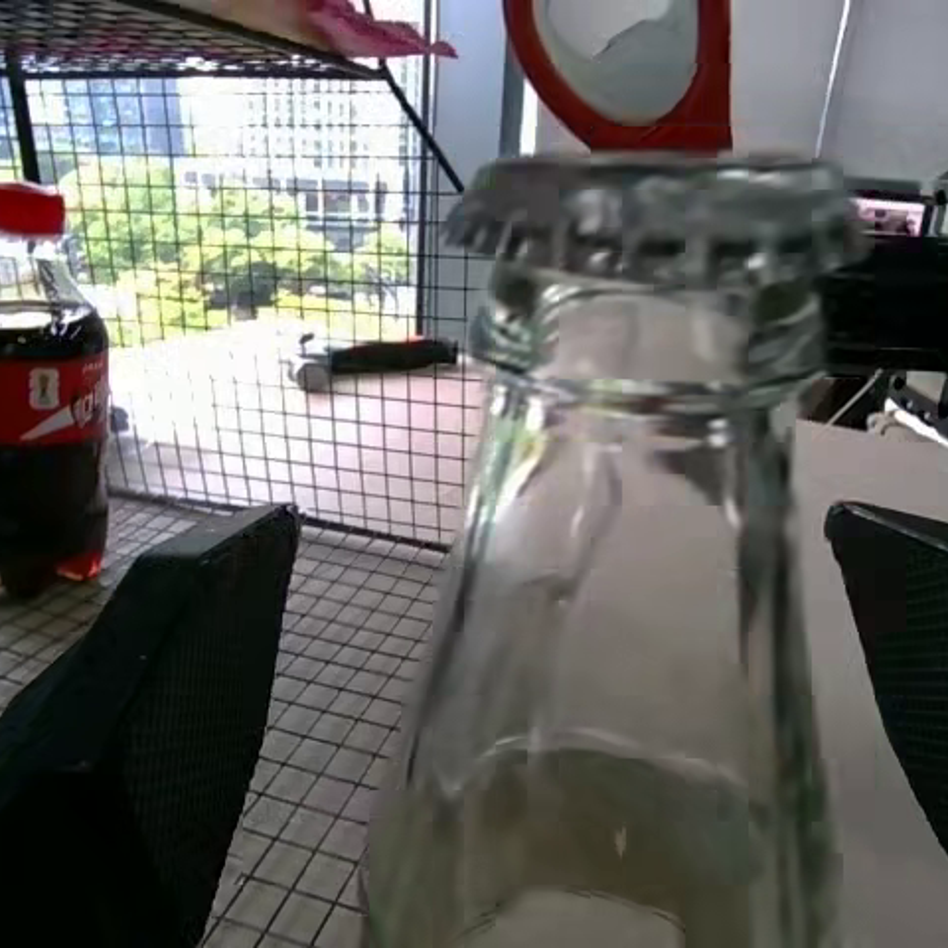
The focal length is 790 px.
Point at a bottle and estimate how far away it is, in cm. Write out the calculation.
Pixel: (18, 340)
Edges: (18, 184), (18, 595)
Size in the image = 595 - 184 = 411 px
Actual size ~ 15.5 cm
Distance from the camera = focal length * actual size / size in the image = 790 * 15.5 / 411 = 29.8 cm
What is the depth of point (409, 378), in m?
0.620
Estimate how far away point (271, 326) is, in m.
0.713
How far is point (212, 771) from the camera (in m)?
0.069
